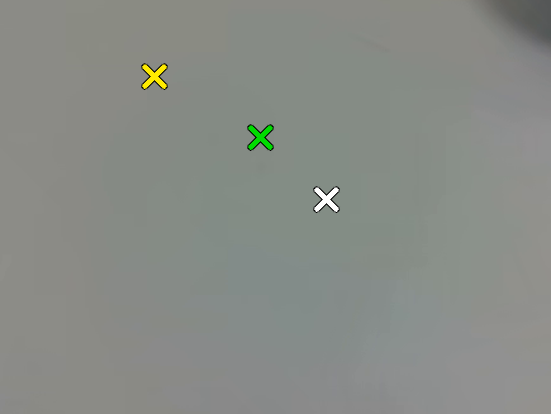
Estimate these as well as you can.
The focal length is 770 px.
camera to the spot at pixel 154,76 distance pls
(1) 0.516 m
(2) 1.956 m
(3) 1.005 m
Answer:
1
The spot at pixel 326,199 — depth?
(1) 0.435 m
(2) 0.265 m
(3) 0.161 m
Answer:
1
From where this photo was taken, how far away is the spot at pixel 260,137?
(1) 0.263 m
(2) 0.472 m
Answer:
2
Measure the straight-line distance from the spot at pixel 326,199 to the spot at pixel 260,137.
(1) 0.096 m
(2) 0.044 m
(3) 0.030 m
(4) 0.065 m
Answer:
4
